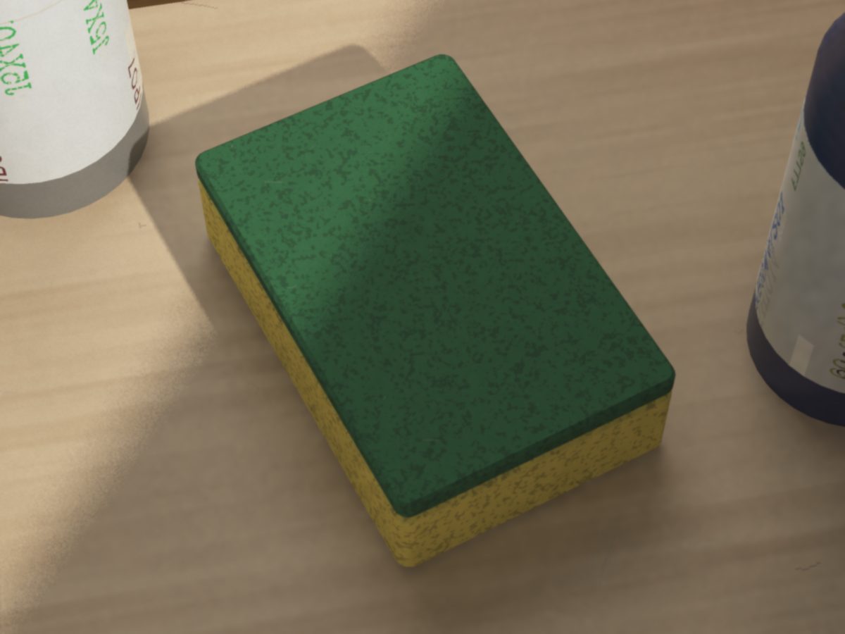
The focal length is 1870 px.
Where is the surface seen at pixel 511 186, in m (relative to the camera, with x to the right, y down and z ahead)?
(0.021, -0.031, 0.444)

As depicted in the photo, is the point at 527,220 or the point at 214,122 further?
the point at 214,122

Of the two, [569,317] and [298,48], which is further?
[298,48]

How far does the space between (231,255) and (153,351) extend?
0.100 ft

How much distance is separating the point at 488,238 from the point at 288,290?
0.158 ft

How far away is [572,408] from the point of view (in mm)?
411

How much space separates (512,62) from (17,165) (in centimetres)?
13.6

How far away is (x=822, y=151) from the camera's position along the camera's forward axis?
0.379 m

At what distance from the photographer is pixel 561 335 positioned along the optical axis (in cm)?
42.1

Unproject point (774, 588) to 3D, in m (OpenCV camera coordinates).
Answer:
(0.080, 0.061, 0.423)

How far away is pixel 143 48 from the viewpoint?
510 millimetres

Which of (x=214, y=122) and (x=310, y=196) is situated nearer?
(x=310, y=196)

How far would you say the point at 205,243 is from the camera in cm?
47.4

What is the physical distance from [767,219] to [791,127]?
3.1cm

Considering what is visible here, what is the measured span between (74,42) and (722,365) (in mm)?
173

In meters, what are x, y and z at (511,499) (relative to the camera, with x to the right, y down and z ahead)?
(0.020, 0.041, 0.421)

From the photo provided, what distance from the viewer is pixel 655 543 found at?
0.429 m

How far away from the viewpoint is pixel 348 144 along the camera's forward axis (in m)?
0.451

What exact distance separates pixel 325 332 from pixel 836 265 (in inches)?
4.47

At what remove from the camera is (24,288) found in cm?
46.7

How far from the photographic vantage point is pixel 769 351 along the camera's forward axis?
1.452ft
